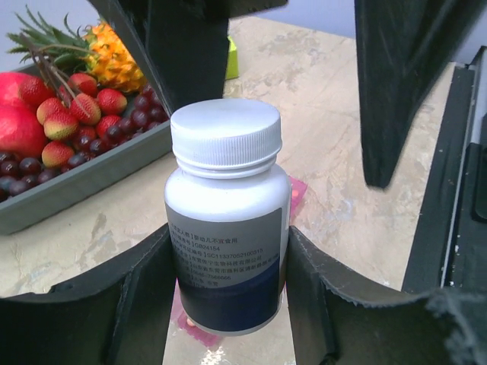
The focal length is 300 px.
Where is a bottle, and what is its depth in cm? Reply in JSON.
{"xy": [227, 193], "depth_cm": 9.9}
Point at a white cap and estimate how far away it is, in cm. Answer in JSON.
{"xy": [218, 133], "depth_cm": 9.2}
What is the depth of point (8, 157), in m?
0.34
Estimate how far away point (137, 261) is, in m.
0.10
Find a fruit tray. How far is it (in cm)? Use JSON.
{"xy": [24, 209], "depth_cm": 31.4}
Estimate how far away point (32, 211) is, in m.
0.33
